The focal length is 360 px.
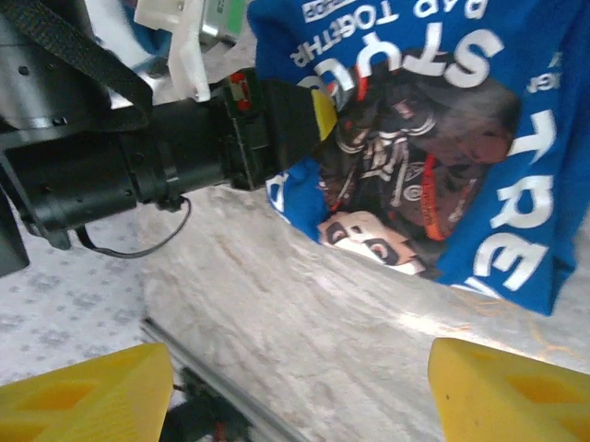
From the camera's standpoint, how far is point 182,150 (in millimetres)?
202

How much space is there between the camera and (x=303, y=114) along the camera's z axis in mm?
232

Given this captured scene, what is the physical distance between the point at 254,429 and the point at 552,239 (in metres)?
0.468

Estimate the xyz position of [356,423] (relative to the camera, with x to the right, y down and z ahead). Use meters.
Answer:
(0.058, 0.196, 0.347)

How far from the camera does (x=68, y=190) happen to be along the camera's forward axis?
0.175m

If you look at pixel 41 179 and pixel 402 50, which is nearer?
pixel 41 179

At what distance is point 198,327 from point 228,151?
0.436m

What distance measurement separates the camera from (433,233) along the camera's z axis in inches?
8.53

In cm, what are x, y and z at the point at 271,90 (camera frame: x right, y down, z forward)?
(-1.5, -7.8, 21.3)

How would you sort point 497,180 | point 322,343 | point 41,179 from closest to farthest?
point 41,179, point 497,180, point 322,343

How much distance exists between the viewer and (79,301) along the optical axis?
716 millimetres

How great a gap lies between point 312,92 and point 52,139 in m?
0.151

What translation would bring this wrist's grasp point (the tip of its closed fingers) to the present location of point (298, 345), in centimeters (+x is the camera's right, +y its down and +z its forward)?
(0.1, 10.1, 30.1)

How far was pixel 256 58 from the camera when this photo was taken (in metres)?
0.266

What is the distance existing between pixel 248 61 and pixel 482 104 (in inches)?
10.17

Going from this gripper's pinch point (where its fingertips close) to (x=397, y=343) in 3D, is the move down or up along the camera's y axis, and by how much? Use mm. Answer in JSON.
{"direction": "down", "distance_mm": 65}

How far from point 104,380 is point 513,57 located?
8.36 inches

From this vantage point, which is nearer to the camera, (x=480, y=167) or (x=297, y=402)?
(x=480, y=167)

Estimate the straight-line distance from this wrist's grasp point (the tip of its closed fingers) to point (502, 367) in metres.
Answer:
0.046

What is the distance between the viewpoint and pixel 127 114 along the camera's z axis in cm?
18.0

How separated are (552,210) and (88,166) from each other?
23.2 cm

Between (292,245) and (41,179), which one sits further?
(292,245)

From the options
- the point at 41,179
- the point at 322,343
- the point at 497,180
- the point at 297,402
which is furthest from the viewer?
the point at 297,402

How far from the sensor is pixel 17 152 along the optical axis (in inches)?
6.37

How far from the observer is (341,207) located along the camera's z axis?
26.4 centimetres

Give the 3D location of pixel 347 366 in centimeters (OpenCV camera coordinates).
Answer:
(4.9, 14.0, 34.4)

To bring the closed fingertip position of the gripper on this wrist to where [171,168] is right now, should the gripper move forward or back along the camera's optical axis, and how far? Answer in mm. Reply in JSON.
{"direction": "forward", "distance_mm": 107}
